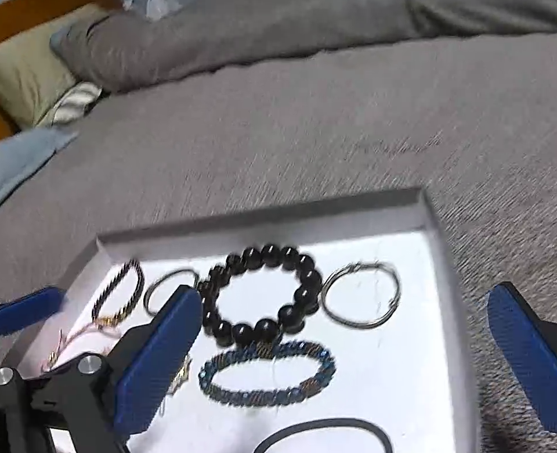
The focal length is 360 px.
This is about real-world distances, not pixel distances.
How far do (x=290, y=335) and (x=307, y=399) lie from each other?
4.3 cm

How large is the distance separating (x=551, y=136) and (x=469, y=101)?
0.119 m

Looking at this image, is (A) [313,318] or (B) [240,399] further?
(A) [313,318]

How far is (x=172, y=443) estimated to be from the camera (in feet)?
0.537

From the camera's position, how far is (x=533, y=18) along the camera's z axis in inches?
17.88

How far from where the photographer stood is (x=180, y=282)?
0.892 ft

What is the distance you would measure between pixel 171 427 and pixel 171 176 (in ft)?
1.044

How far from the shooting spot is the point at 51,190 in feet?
1.861

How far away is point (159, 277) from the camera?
285 millimetres

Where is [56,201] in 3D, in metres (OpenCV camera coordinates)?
(-0.375, -0.030, 0.513)

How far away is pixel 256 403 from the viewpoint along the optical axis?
0.169 meters

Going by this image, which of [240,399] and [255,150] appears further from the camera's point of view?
[255,150]

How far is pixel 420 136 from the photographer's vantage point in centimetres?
32.1

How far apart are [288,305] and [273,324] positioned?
0.048 ft

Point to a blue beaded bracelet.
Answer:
(268, 373)

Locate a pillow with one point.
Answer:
(27, 77)

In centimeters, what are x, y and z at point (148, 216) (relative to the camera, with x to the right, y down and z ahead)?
(-14.2, -0.8, 37.0)

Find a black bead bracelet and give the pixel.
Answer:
(262,295)

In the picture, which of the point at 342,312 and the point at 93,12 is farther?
the point at 93,12

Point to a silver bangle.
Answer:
[361,295]

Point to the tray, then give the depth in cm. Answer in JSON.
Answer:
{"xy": [439, 251], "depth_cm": 18.0}

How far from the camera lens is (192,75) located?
2.722 ft
